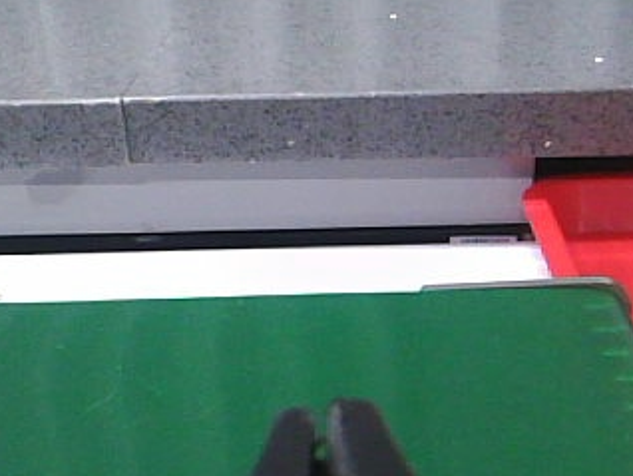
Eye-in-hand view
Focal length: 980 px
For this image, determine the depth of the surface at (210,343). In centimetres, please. 35.5 cm
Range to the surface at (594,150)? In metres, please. 0.521 m
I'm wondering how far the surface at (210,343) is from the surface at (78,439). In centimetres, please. 6.3 cm
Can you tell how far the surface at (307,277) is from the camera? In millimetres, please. 538 mm
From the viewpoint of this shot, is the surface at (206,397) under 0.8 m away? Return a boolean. true
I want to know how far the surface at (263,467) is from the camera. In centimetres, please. 9.6 cm
